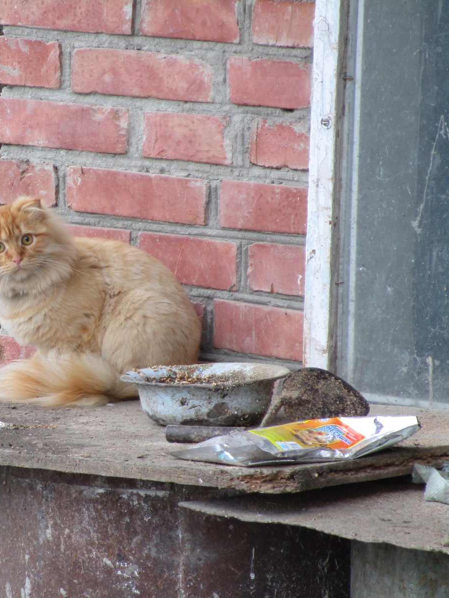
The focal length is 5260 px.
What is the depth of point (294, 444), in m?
8.190
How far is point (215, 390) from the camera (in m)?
8.340
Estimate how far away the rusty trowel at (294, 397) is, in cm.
834.6
